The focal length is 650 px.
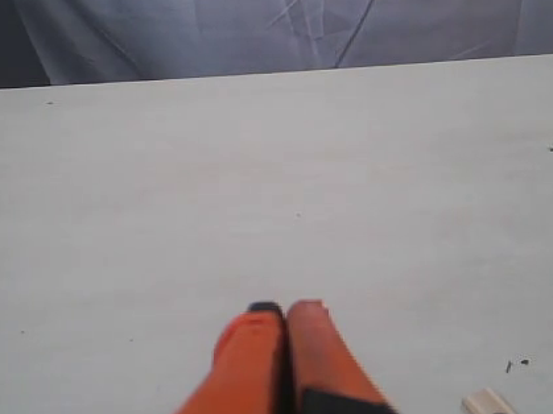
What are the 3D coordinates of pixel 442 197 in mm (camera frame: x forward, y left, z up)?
(480, -123, 7)

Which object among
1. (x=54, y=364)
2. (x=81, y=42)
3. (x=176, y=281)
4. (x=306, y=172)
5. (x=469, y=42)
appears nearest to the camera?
(x=54, y=364)

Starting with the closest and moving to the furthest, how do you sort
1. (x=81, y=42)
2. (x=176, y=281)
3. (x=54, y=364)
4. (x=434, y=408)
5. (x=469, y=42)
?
(x=434, y=408)
(x=54, y=364)
(x=176, y=281)
(x=469, y=42)
(x=81, y=42)

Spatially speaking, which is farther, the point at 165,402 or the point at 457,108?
the point at 457,108

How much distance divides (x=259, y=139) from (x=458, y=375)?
0.934 feet

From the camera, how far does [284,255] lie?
43.3 centimetres

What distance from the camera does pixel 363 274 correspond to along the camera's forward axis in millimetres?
414

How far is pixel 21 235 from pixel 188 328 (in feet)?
0.521

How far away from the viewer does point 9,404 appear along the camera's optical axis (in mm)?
344

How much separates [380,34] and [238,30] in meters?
0.180

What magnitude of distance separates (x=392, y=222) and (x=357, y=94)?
0.212m

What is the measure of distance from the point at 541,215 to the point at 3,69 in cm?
86.6

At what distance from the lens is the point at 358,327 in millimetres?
377

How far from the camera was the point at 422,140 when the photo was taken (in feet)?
1.807

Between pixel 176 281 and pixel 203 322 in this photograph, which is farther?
pixel 176 281

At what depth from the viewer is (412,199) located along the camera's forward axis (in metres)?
0.479

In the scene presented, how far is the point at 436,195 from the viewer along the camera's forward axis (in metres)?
0.482

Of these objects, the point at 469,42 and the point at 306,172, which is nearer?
the point at 306,172

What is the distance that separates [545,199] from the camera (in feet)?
1.548

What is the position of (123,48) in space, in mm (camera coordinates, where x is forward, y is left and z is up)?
(866, 206, 214)

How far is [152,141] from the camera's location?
0.567 metres

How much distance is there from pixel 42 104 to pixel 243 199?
0.880 feet

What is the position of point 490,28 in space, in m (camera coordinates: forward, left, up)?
(0.810, -0.269, 0.225)
